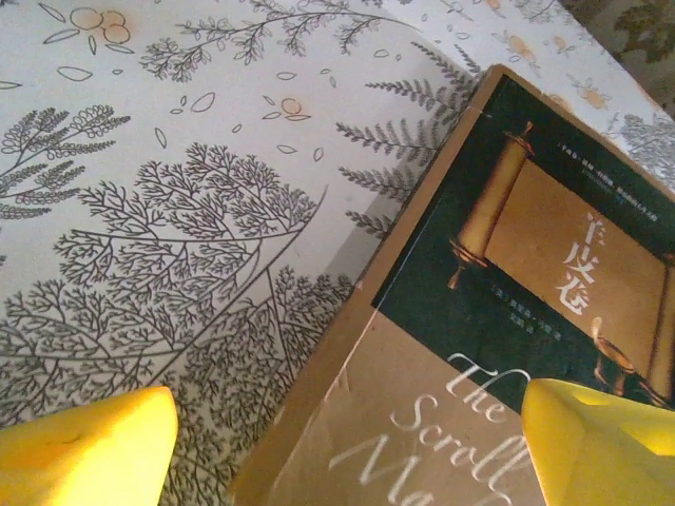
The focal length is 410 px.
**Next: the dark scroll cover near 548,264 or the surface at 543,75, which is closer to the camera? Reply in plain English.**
The dark scroll cover near 548,264 is closer.

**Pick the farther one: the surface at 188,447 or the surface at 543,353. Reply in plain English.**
The surface at 543,353, it's more distant.

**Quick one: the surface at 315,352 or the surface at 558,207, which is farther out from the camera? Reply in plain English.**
The surface at 558,207 sits farther back.

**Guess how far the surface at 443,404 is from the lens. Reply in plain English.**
About 12.3 centimetres.

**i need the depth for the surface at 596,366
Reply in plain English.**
Its depth is about 14.9 centimetres.

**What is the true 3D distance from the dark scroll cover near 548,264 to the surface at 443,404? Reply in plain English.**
My estimate is 7.4 centimetres.

